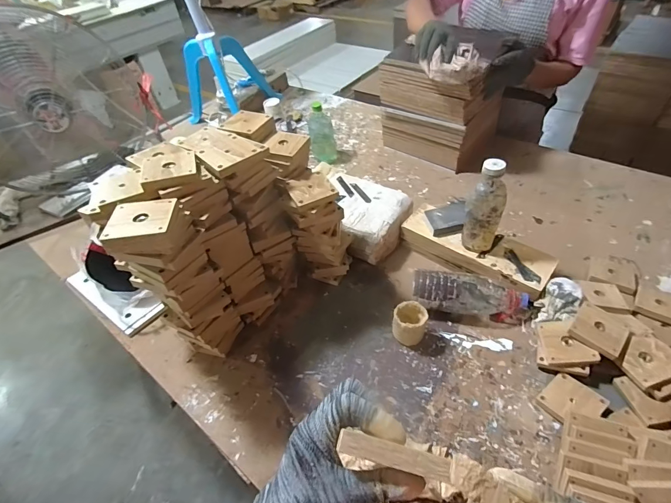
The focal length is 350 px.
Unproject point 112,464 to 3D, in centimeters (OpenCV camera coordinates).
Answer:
(-86.1, 82.0, 133.1)

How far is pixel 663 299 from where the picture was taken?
730mm

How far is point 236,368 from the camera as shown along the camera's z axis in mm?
694

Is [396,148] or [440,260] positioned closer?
[440,260]

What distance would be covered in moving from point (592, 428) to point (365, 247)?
1.719 ft

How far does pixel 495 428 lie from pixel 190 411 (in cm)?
54.6

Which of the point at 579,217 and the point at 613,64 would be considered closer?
the point at 579,217

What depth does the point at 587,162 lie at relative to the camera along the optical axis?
3.410 feet

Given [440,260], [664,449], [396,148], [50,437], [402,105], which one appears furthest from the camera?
[50,437]

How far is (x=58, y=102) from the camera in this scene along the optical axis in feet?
3.05

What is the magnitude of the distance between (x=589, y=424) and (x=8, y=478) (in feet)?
6.33

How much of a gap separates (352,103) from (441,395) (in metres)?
1.20

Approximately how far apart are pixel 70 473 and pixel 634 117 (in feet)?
9.25

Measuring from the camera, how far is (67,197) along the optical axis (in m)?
1.09

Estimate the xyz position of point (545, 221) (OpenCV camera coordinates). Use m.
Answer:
(0.565, -0.080, 0.931)

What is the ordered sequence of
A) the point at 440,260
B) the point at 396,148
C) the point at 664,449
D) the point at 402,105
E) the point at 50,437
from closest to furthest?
the point at 664,449, the point at 440,260, the point at 402,105, the point at 396,148, the point at 50,437

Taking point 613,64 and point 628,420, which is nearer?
point 628,420

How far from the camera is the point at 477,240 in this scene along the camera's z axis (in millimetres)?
757

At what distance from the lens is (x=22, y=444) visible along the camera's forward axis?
55.47 inches

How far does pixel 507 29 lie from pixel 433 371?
39.90 inches

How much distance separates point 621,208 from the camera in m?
0.92

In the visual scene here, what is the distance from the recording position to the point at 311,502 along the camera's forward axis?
0.25 meters

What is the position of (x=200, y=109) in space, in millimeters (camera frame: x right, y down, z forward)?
(-559, -588, 1427)
